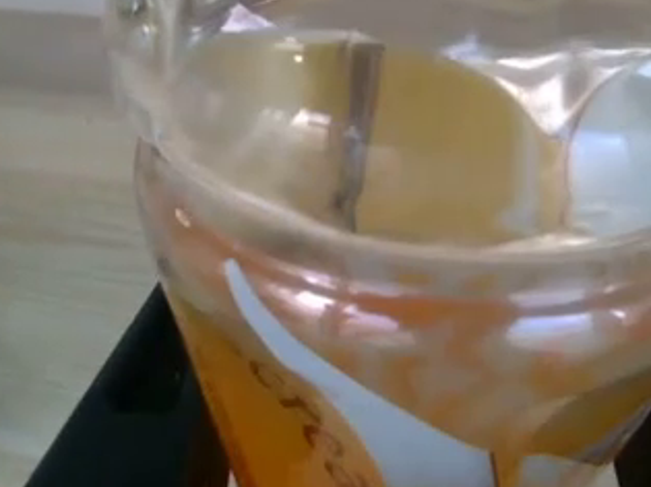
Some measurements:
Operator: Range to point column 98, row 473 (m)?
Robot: I'd say 0.075 m.
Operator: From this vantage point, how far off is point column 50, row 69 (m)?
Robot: It's 0.470 m away.
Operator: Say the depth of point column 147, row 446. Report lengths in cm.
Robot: I'd estimate 7.9 cm.
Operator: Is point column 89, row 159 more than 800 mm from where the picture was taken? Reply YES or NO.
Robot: NO
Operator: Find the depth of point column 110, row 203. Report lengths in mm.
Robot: 344 mm.
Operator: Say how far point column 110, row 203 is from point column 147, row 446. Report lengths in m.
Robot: It's about 0.282 m.
